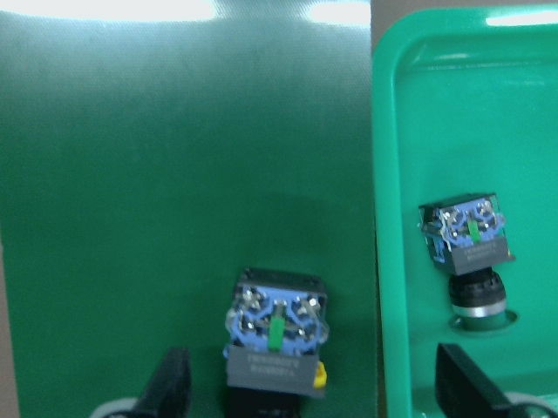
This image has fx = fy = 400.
Distance between the point at <314, 106> and the point at <272, 202> please
Measure in cm. A rough figure will do. Reply in plain English.

Straight-line distance, the point at <314, 106> to the point at <272, 202>: 4 cm.

Distance between the point at <225, 60> and the point at <34, 279> please
Measure in cm. A rough figure will do. Reply in plain English.

Straight-line distance, the point at <225, 60> to the point at <34, 279>: 11 cm.

Distance between the point at <143, 30> and the point at <323, 395> please
Measure in cm. A rough figure will do. Reply in plain English.

Straight-line distance, the point at <143, 30> to the point at <323, 395>: 16 cm.

I'd like the distance from the camera to the point at <111, 56>. Measure in cm. A rough figure will do. Use a full sentence.

Relative to the camera, the point at <111, 56> sits at a depth of 15 cm.

At what distance from the camera does the point at <34, 279> appear, in cm? A rough figure will do. Use a full sentence.

The scene depth at the point at <34, 279> is 16 cm.

